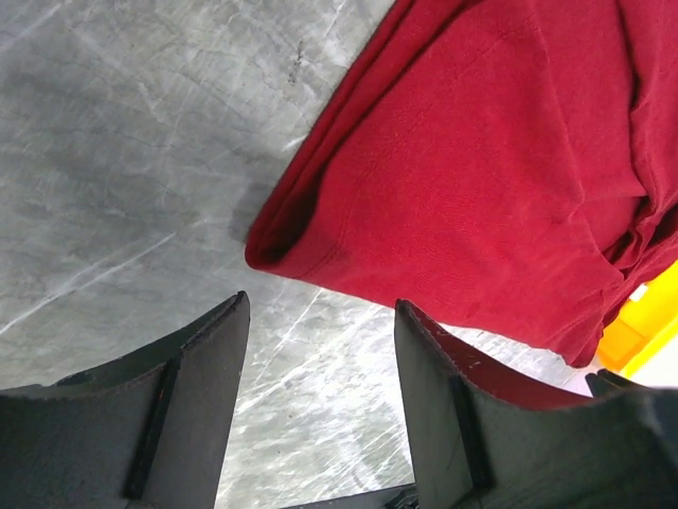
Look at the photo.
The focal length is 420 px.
**Question:** How much do the fingers need to go left or right to get in line with the red cloth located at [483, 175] (mm)? Format: JSON Count right as positive.
**Answer:** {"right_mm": 80}

**Question:** How far ahead, along the approach direction, is the red cloth from the gripper fingers (mm)? Format: JSON
**Answer:** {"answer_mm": 88}

